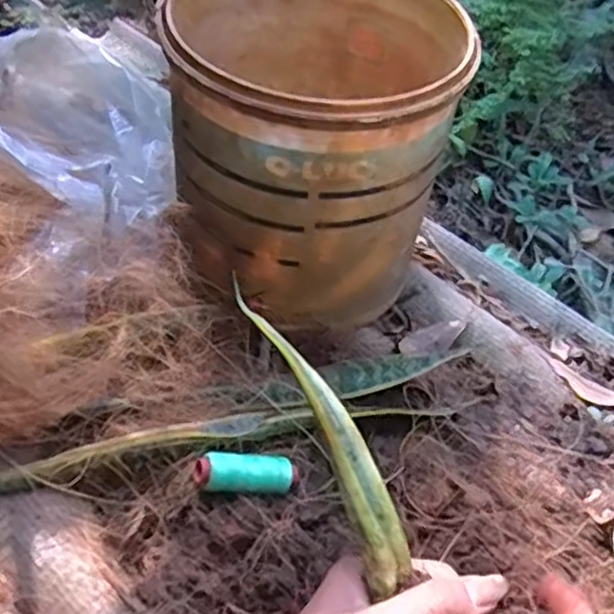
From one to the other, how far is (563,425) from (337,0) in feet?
1.080

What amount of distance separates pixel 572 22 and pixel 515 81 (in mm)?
243

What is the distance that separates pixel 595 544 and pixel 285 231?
254 millimetres

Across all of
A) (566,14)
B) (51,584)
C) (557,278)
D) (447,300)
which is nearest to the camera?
(51,584)

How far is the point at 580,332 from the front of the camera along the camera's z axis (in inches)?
20.80

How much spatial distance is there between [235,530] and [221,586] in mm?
28

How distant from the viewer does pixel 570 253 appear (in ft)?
6.016

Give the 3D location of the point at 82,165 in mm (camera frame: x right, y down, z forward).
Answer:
(-164, -103, 518)

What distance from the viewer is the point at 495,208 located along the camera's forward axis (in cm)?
190.2

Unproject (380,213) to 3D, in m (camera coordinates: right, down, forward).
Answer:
(0.044, -0.056, 0.420)

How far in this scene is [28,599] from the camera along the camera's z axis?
1.246 feet

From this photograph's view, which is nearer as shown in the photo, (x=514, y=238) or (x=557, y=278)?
(x=557, y=278)

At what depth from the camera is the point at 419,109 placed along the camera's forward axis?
367 mm

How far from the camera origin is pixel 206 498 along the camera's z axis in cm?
39.8

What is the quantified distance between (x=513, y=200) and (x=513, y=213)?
36mm

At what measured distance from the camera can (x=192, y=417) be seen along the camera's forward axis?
43.6cm

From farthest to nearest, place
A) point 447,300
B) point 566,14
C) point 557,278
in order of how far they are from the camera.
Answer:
point 566,14 → point 557,278 → point 447,300

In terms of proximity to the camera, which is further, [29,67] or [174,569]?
[29,67]

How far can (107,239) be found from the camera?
0.479 metres

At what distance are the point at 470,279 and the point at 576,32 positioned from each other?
1610 millimetres

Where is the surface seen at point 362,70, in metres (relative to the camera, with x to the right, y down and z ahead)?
(0.042, -0.177, 0.527)

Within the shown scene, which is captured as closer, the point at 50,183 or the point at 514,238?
the point at 50,183

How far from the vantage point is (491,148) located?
6.560ft
